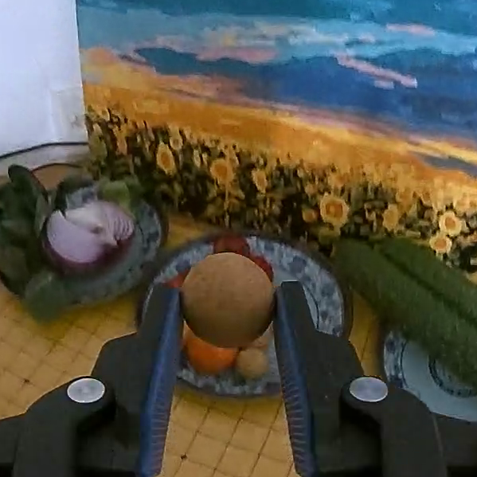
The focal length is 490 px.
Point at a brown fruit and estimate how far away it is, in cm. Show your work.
Pixel: (227, 295)
Endpoints: (193, 266), (260, 333)
Size in the image = sqrt((260 - 193)^2 + (333 - 266)^2) = 95 px
Actual size ≈ 2.3 cm
Depth = focal length * actual size / size in the image = 490 * 2.3 / 95 = 11.9 cm
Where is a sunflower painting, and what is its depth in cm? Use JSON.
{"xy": [346, 18], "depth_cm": 35.0}
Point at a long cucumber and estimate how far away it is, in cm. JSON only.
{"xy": [395, 295], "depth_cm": 34.9}
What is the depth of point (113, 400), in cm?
7.6
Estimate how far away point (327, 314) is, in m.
0.39
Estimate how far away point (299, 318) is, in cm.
10.2
